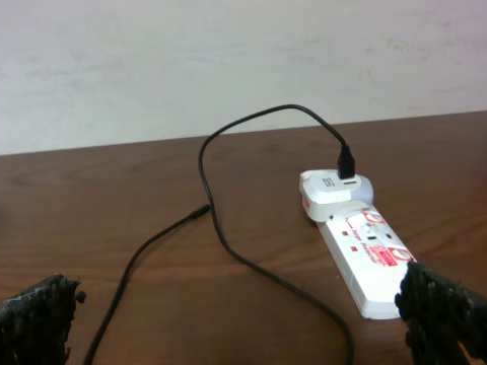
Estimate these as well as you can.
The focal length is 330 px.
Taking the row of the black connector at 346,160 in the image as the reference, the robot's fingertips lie below it.
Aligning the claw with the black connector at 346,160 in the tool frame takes 12.5 cm right and 5.4 cm down.
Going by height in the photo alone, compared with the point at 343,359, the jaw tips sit higher.
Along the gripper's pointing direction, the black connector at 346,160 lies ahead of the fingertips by 25.6 cm.
